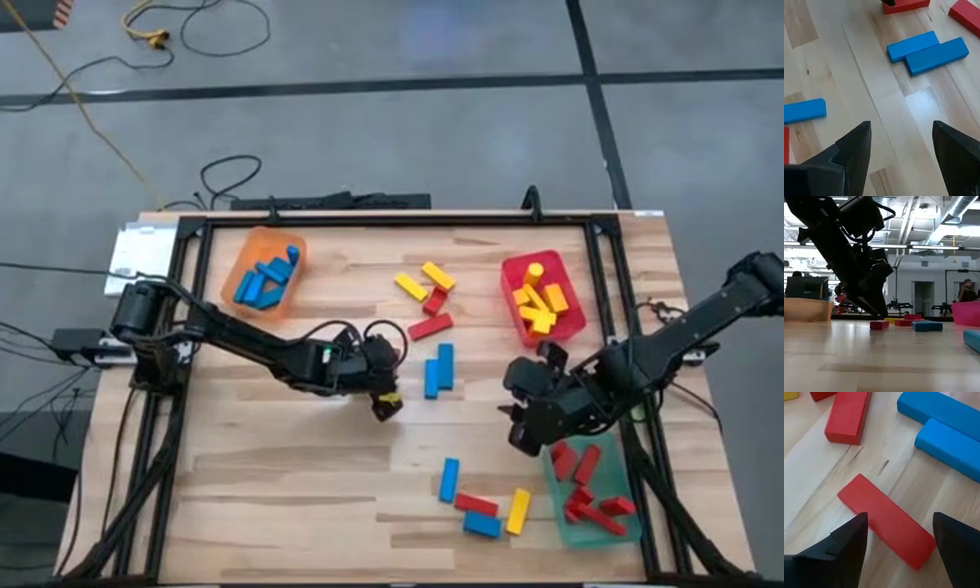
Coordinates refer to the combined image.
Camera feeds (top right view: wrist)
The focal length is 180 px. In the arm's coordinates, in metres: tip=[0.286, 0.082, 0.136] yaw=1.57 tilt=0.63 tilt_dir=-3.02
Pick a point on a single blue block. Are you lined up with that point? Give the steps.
Single blue block: pixel (797, 110)
Going straight down, the gripper lands at: (901, 138)
Error right in the image ~ -0.143 m
Error up in the image ~ 0.037 m
Image right, in the arm's axes = (cos(yaw), sin(yaw)) = (cos(1.57), sin(1.57)) = (0.001, 1.000)
Image up, in the arm's axes = (-sin(yaw), cos(yaw)) = (-1.000, 0.001)
Move = error right * image right + error up * image up = -0.143 * (0.001, 1.000) + 0.037 * (-1.000, 0.001) = (-0.037, -0.143) m
Target = tip + move = (0.286, 0.082) + (-0.037, -0.143) = (0.249, -0.061) m
Length of the move = sqrt((-0.037)**2 + (-0.143)**2) = 0.148 m
Lined up (within 0.02 m)? 0.148 >= 0.02, so no
